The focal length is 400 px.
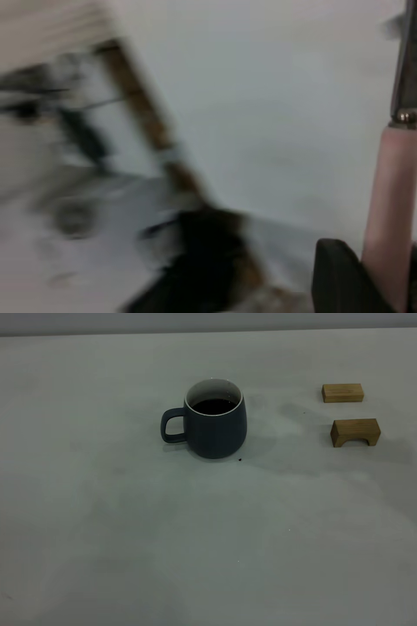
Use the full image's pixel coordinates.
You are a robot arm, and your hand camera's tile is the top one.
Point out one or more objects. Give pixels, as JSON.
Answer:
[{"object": "spoon", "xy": [390, 196]}]

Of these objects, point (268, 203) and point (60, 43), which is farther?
point (60, 43)

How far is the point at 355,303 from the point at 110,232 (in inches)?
95.55

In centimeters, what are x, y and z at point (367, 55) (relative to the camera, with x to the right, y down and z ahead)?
(16.0, -10.3, 39.2)

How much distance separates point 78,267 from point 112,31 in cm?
186.2

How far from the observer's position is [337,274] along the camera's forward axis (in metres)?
0.101

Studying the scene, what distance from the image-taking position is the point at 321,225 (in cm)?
59.0

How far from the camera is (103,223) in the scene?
94.39 inches

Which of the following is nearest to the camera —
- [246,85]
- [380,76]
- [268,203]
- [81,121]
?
[380,76]

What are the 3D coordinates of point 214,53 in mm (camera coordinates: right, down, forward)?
(13, -155, 577)

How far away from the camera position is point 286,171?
1.922ft

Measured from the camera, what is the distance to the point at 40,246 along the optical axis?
7.625 feet

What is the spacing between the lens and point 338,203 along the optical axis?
21.09 inches

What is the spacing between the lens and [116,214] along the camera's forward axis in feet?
7.926

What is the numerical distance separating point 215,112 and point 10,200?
6.810 ft

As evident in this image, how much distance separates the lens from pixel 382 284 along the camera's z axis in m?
0.115

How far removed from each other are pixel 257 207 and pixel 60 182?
1948mm

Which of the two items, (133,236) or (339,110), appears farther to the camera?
(133,236)
